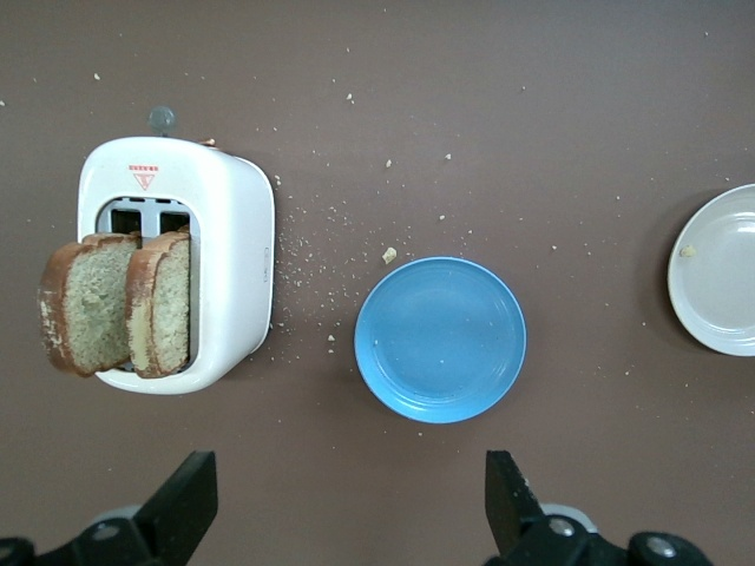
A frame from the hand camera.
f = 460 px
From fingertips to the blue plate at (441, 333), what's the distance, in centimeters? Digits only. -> 38.7
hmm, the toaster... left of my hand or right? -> left
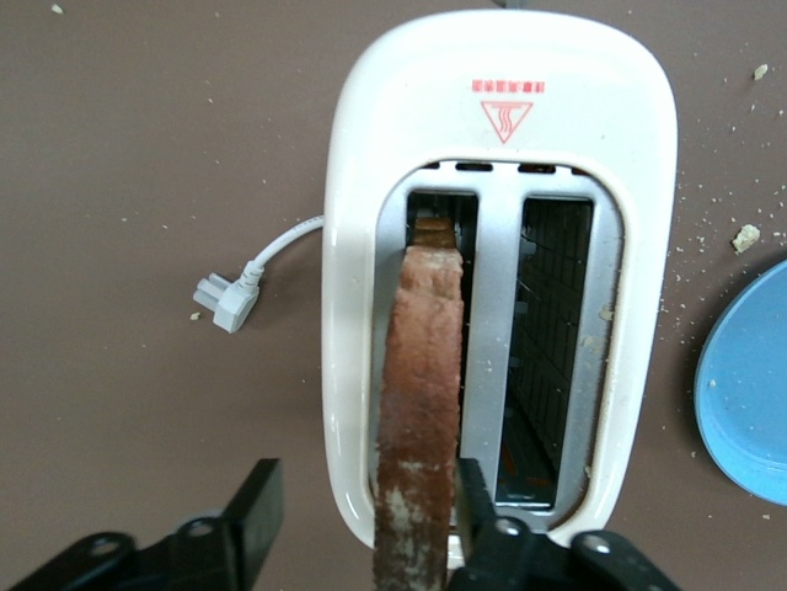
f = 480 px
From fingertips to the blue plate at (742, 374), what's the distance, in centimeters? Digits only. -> 31.6
